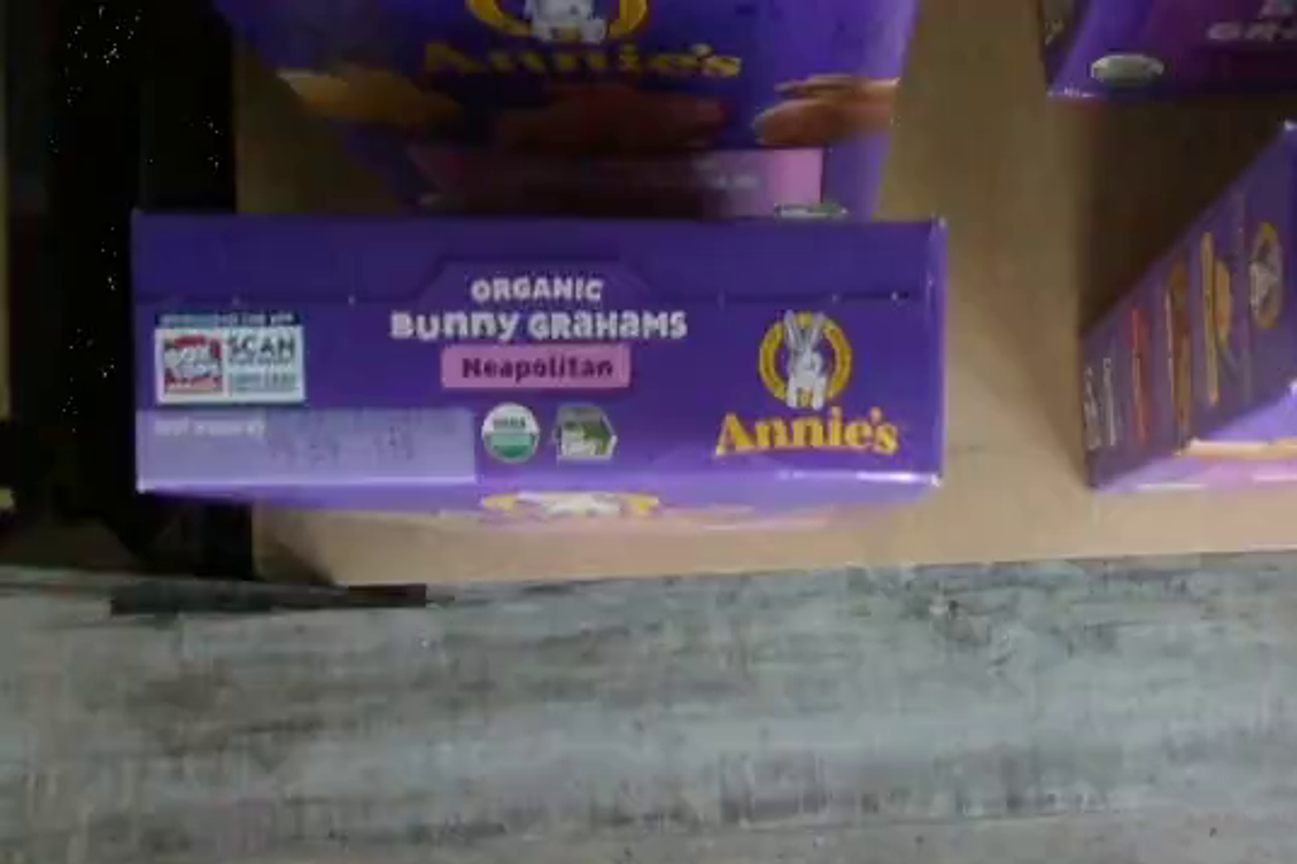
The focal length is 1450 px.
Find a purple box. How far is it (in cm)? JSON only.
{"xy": [535, 369], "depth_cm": 24.5}
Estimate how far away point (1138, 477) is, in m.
0.397
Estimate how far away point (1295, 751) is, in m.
0.511
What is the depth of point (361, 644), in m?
0.521
